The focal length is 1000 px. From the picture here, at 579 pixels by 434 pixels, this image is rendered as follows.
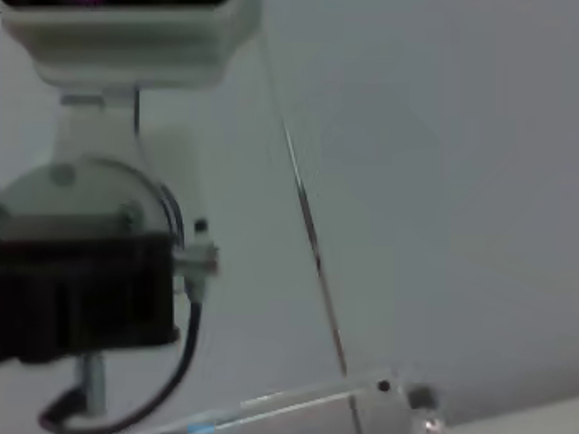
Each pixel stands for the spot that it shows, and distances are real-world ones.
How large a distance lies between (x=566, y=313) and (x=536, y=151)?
0.426ft

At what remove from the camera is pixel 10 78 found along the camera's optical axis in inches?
28.63

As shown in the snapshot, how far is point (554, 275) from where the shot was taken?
77.6 centimetres

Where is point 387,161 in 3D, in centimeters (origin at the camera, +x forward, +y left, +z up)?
(75.0, -7.2, 4.1)

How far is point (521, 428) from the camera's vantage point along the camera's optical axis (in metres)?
0.74

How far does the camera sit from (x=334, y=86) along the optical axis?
2.409 feet

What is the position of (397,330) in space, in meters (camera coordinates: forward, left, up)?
(0.786, -0.083, -0.088)

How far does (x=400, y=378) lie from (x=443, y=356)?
37 millimetres

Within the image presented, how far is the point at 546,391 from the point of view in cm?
80.0

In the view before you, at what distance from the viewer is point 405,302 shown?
780 millimetres

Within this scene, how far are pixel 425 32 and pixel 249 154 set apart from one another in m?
0.15

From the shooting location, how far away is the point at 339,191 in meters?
0.76

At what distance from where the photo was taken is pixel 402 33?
28.56 inches

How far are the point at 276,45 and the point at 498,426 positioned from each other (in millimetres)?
322

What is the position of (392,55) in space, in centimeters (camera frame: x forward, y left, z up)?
(72.9, -7.4, 11.7)

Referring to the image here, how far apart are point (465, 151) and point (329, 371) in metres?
0.20

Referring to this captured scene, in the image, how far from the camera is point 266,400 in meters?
0.80
